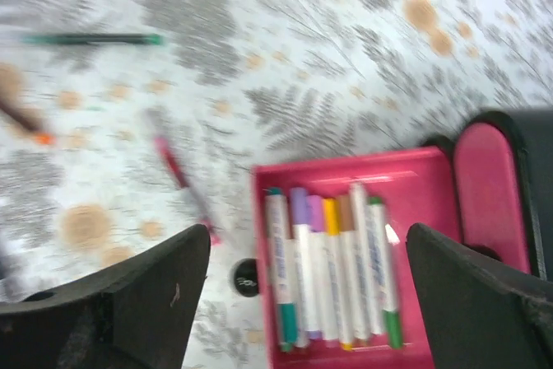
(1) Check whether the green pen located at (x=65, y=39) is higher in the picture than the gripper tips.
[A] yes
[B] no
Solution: [A]
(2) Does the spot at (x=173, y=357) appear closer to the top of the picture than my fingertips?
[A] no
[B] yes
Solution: [A]
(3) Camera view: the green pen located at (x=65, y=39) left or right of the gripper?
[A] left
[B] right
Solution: [A]
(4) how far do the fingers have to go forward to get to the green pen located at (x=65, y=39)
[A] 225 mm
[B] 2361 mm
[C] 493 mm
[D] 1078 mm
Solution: [A]
